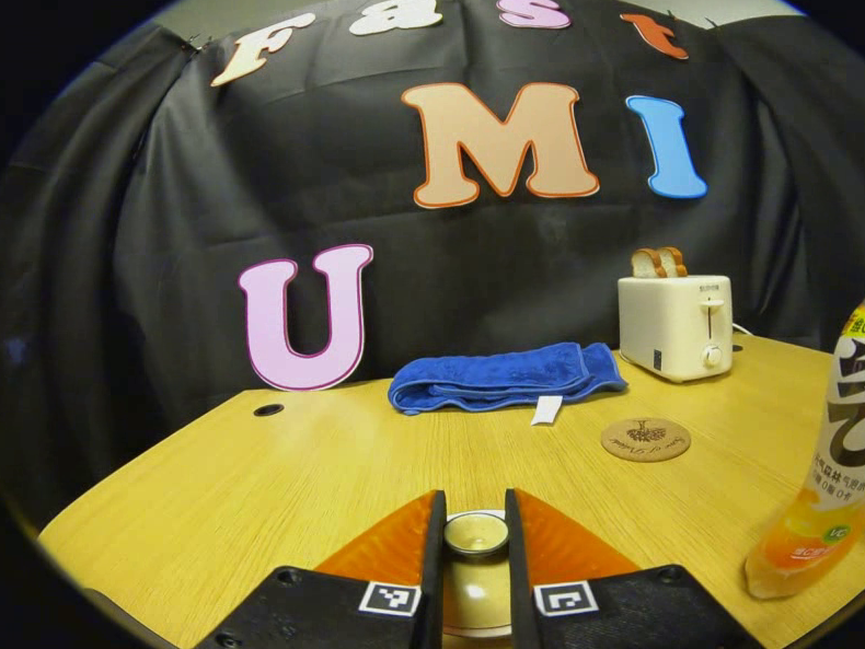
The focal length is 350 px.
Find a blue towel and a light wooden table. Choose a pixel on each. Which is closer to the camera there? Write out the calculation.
Blue towel: pixel (503, 375), depth ≈ 49.1 cm
Light wooden table: pixel (303, 476), depth ≈ 29.4 cm
Compare the depths: 29.4 < 49.1
Answer: light wooden table
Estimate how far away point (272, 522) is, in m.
0.211
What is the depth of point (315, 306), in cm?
58.7
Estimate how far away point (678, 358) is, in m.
0.420
